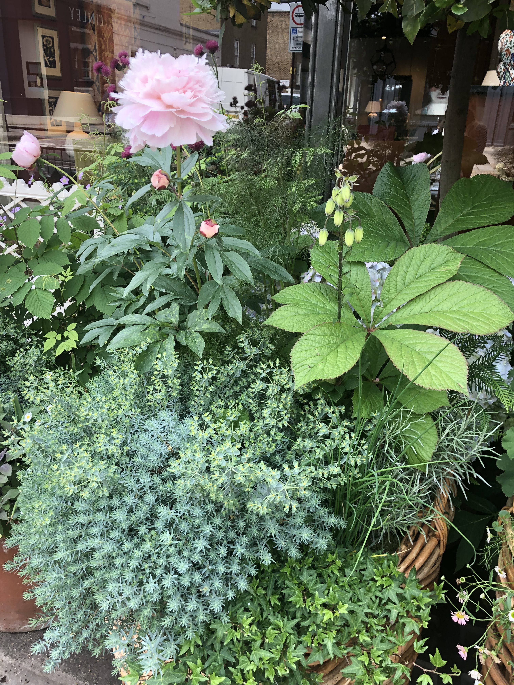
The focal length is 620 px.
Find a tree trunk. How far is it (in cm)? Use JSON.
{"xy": [457, 108], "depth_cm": 174.4}
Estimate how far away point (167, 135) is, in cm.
125.7
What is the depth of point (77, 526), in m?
1.29
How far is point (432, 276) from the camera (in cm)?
142.8
